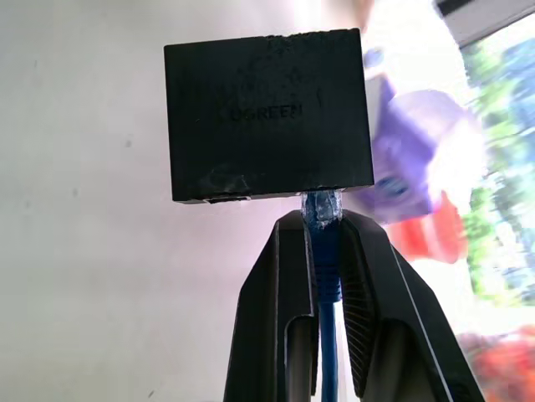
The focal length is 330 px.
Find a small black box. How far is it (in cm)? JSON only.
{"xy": [268, 115], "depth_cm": 8.5}
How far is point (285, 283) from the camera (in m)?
0.066
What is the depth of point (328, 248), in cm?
9.0
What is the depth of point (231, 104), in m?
0.084
